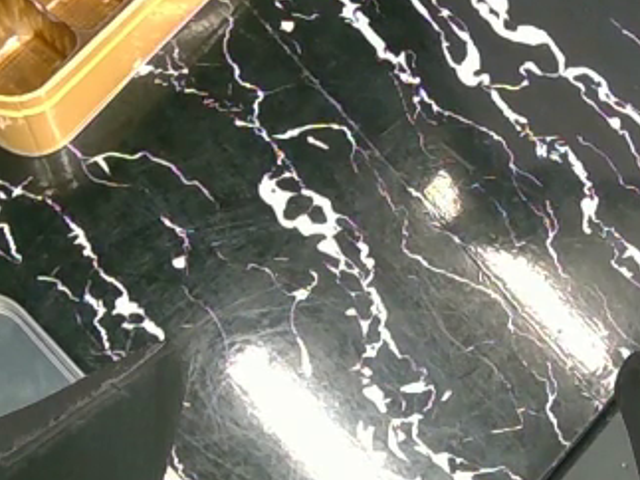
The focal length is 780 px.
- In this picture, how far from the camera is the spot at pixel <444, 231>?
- From the viewpoint of this photo, the spot at pixel <444, 231> is 15.5 in away.
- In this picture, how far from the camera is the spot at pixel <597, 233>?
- From the viewpoint of this photo, the spot at pixel <597, 233> is 16.2 in away.
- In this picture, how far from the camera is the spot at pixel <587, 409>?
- From the viewpoint of this photo, the spot at pixel <587, 409> is 15.1 in away.
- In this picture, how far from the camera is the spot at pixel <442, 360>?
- From the viewpoint of this photo, the spot at pixel <442, 360> is 14.8 in away.
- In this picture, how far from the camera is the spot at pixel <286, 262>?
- From the viewpoint of this photo, the spot at pixel <286, 262> is 14.7 in away.
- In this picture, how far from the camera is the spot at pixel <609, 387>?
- From the viewpoint of this photo, the spot at pixel <609, 387> is 15.4 in away.
